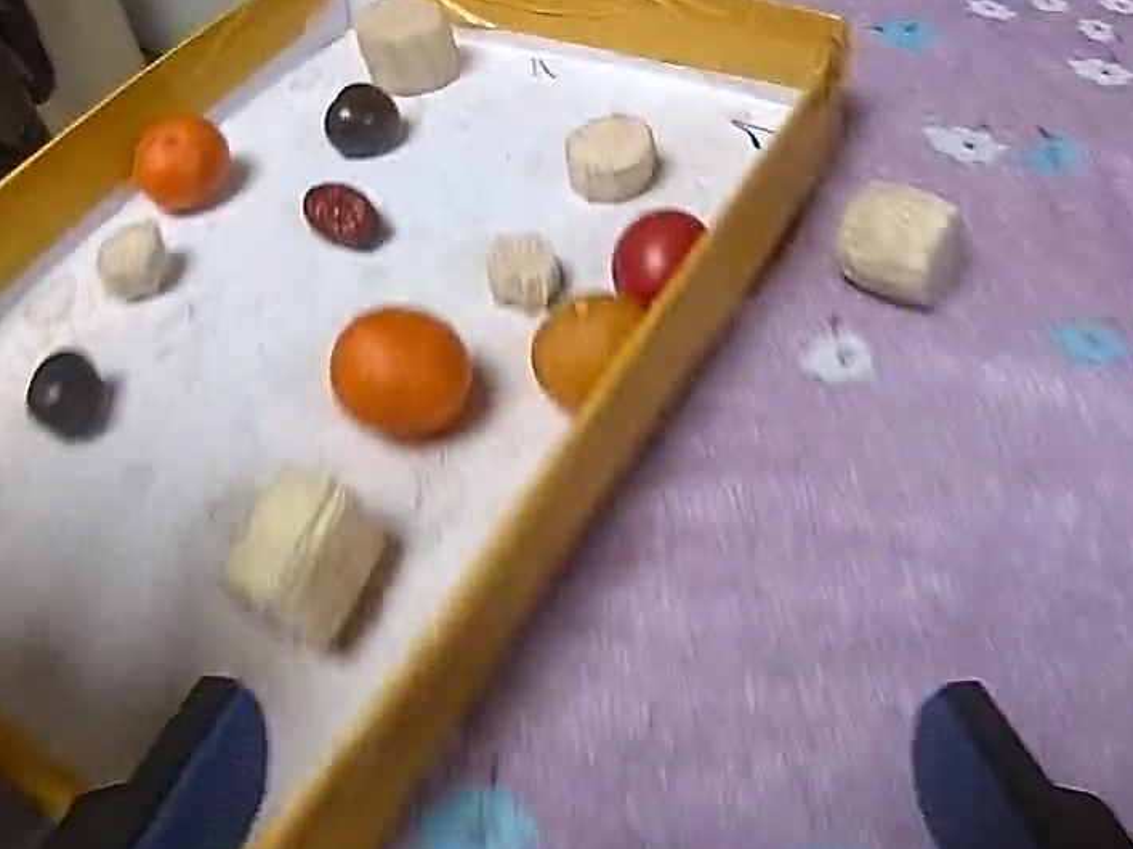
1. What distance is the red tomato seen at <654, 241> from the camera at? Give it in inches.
10.1 inches
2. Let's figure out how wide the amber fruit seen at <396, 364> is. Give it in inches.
1.4 inches
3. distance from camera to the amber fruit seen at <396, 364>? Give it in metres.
0.233 metres
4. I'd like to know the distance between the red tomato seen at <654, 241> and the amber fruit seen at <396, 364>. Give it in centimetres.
7.6 centimetres
